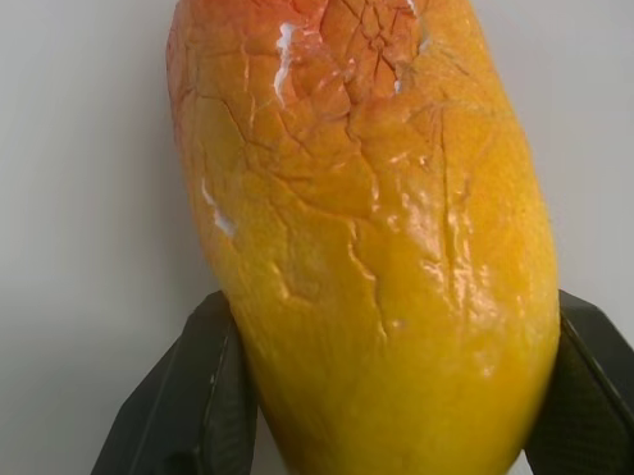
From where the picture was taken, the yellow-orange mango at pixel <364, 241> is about 6 centimeters away.
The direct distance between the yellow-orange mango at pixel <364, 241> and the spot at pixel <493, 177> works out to 2 centimeters.
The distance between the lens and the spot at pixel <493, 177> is 6 centimeters.
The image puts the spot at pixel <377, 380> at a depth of 6 centimeters.
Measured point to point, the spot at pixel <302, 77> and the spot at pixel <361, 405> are 4 centimeters apart.
